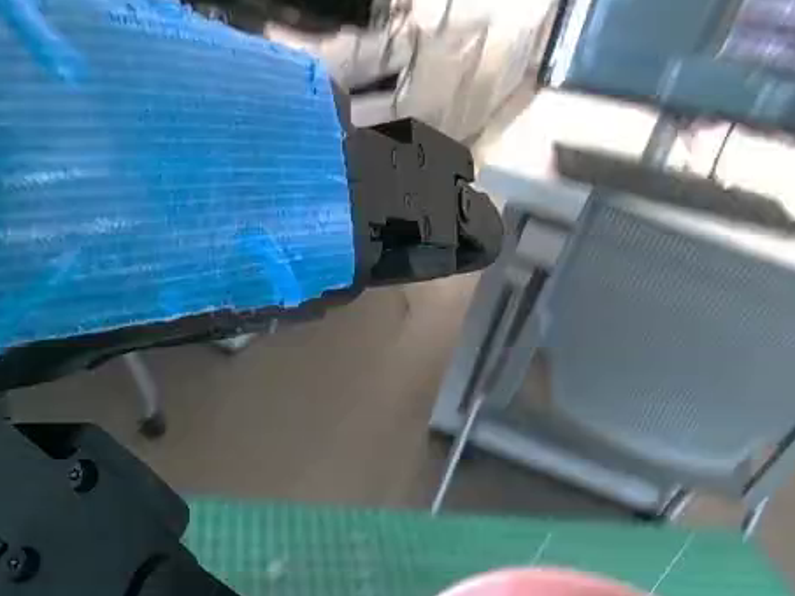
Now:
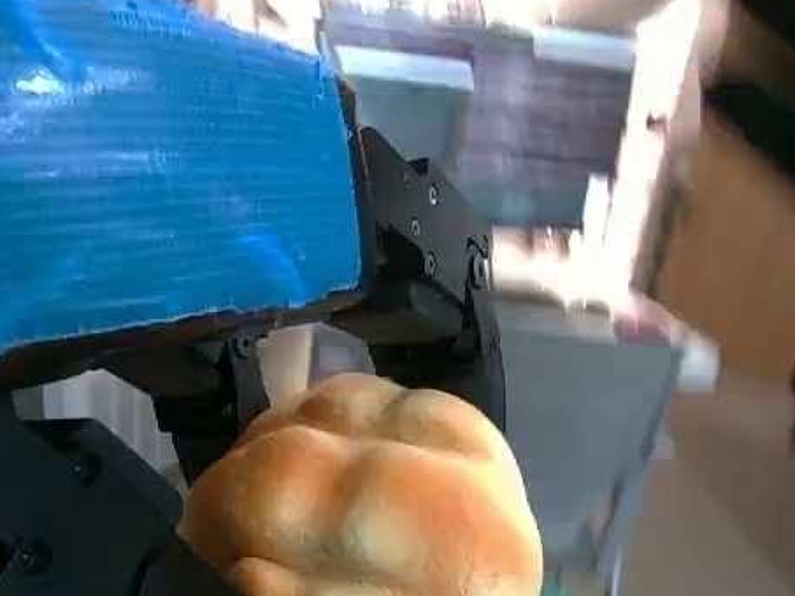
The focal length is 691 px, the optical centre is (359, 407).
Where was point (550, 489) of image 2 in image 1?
[727, 423]
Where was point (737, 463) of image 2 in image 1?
out of view
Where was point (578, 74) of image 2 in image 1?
out of view
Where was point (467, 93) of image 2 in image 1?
out of view
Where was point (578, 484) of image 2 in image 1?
[758, 424]
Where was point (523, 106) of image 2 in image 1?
out of view
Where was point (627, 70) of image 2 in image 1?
out of view
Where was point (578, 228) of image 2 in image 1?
out of view
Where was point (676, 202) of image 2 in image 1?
out of view
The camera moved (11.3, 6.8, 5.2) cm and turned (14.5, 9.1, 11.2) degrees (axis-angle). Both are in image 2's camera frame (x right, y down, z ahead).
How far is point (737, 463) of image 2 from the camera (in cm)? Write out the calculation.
In image 1: out of view, so can't triangulate
Depth ≈ 259.4 cm
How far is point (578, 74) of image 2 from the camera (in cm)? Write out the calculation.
In image 1: out of view, so can't triangulate
Depth ≈ 115.1 cm
